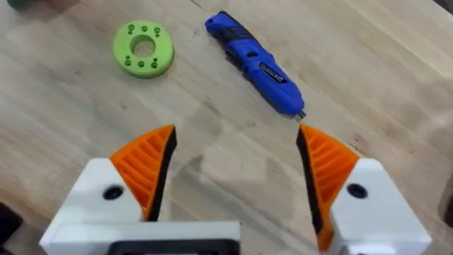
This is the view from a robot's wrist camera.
Question: How wide should I open the fingers to get around the blue screwdriver?
Answer: About 2.2 inches across.

Question: Is the lime-green disc more than 5 inches wide, edge to edge? (yes/no)
Answer: No.

Question: Estimate how far from the lens the lime-green disc is.
Answer: It's about 15.3 inches away.

